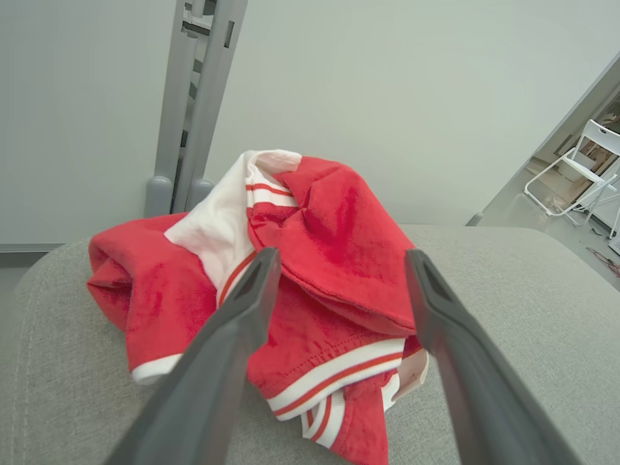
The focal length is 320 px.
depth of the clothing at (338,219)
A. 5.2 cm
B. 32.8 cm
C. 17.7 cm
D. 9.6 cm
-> C
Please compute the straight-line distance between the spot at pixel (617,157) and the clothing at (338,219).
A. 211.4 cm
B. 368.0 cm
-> B
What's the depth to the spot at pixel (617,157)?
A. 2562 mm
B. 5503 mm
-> A
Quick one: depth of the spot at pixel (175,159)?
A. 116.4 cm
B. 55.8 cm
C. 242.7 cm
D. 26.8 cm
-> B
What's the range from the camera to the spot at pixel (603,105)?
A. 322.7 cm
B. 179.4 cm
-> A
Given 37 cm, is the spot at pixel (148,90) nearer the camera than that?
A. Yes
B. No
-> B
